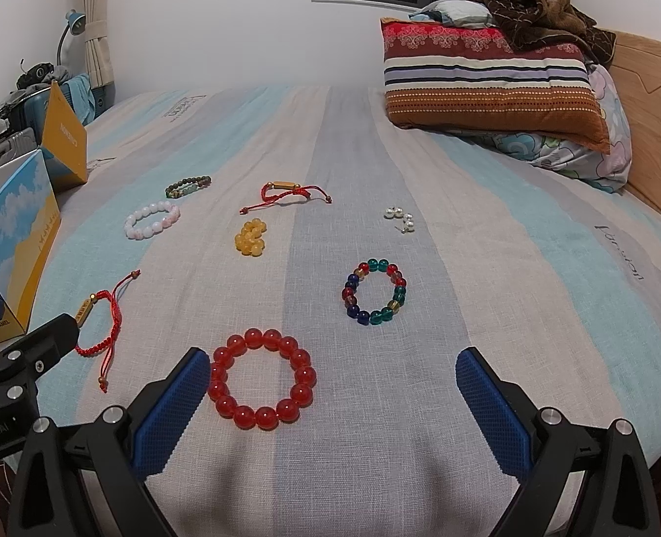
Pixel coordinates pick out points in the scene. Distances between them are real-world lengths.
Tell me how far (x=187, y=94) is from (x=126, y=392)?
1.196 metres

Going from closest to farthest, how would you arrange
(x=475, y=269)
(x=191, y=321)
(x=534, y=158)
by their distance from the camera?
(x=191, y=321)
(x=475, y=269)
(x=534, y=158)

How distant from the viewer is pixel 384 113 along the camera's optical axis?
0.831m

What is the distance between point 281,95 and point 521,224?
35.73 inches

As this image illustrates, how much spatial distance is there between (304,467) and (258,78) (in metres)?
1.295

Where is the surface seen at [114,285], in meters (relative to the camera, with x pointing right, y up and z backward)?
(-0.207, -0.017, -0.234)

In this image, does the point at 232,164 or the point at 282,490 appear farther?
the point at 232,164

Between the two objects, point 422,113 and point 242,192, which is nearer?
point 242,192

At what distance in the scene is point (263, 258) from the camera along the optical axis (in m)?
0.277

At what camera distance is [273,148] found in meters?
0.537

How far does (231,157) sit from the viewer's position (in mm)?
497

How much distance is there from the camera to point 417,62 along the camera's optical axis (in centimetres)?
68.5

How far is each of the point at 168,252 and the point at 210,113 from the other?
28.55 inches

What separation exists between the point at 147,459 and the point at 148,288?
21.8 centimetres

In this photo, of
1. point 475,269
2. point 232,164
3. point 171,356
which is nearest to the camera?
point 171,356

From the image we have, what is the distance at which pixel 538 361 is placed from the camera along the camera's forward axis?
0.193 meters

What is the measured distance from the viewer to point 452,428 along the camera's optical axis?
6.24 inches

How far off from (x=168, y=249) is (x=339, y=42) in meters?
1.132

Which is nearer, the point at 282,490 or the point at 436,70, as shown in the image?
the point at 282,490

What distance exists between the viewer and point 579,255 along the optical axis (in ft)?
1.013

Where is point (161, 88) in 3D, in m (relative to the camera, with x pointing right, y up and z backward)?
(-0.755, 0.794, -1.007)

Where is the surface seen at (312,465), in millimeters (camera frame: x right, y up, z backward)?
(-11, -109, -142)

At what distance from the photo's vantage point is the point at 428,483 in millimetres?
132
